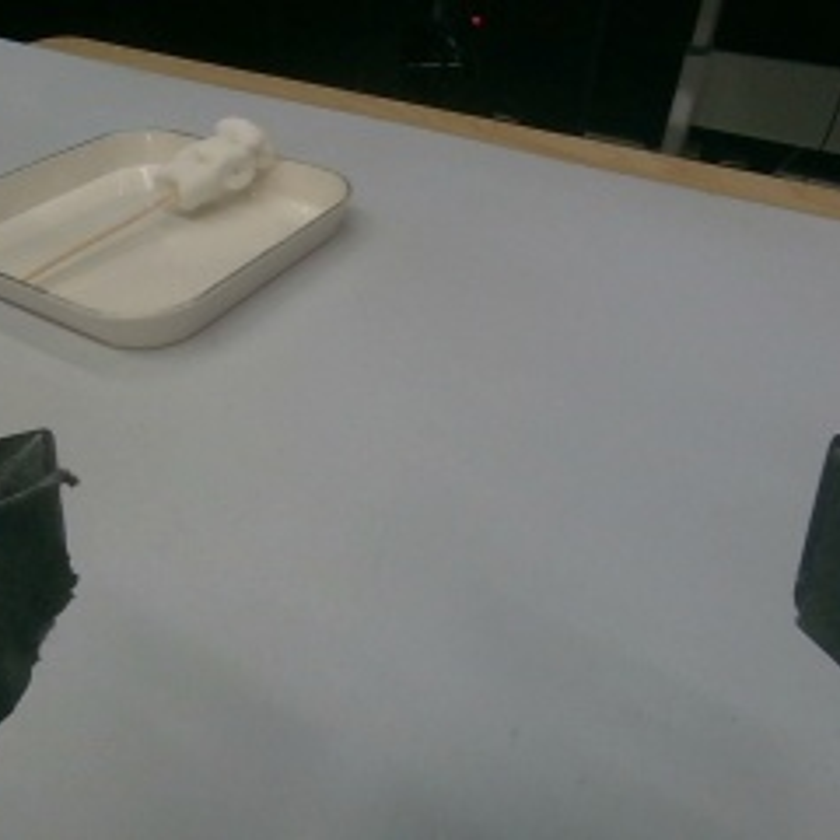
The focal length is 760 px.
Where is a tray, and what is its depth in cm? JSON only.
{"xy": [152, 264], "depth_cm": 32.4}
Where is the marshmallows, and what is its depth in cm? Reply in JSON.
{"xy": [215, 162], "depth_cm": 36.0}
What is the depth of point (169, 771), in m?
0.16
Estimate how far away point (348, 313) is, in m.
0.30
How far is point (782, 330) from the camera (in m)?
0.29
